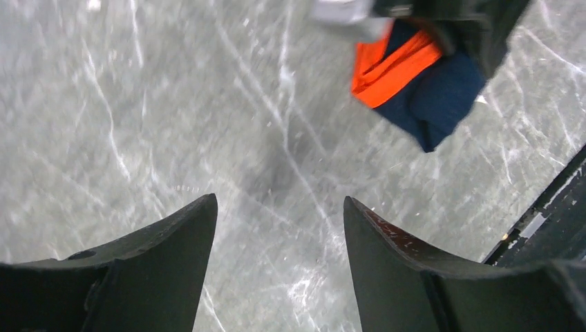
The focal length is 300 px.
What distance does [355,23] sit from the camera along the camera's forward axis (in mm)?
149

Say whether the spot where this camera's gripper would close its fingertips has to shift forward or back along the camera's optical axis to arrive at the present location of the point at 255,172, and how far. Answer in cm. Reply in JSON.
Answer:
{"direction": "forward", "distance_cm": 12.8}

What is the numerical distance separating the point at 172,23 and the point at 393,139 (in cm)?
23.1

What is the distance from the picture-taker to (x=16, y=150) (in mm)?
265

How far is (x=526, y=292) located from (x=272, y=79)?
261 millimetres

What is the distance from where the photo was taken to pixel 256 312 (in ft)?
0.919

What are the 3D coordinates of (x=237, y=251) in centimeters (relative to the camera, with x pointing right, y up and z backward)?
(-5.1, -7.8, -27.8)

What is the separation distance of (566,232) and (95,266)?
1.278 ft

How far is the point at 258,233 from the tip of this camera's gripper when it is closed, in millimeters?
139

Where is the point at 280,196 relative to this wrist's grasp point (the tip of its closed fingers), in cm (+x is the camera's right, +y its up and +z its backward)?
(-0.4, -0.9, -12.9)

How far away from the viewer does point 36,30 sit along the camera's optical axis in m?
0.264

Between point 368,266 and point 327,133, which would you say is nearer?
point 368,266

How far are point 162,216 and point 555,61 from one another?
40.6 centimetres

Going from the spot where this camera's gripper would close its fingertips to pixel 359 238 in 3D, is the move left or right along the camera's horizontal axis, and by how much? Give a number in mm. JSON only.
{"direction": "right", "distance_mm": 32}

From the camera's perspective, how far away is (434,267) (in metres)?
0.065

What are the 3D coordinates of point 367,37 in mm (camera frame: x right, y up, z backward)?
(42, 73, -166)

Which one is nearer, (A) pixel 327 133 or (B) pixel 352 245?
(B) pixel 352 245

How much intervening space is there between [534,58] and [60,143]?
45.5 cm

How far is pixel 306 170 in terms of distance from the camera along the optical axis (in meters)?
0.279

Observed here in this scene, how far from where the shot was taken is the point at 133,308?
0.238ft

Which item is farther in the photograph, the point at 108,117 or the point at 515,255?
the point at 515,255

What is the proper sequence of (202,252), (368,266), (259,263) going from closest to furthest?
(368,266)
(202,252)
(259,263)

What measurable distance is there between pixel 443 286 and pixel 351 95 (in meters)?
0.246

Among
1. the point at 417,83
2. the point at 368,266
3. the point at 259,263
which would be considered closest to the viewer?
the point at 368,266

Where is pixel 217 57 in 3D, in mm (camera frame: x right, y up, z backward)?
(-69, 101, -273)

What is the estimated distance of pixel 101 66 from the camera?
26.7 centimetres

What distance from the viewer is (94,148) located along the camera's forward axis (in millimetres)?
269
